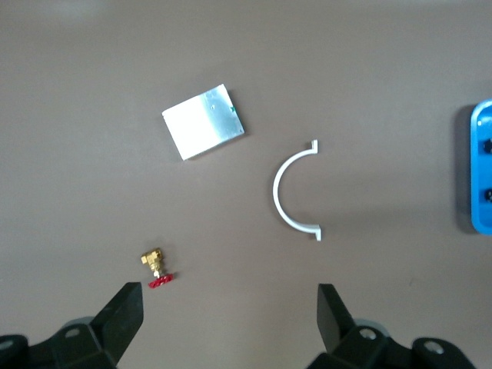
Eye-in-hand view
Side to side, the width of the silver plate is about 130 mm.
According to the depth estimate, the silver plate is 565 mm from the camera.
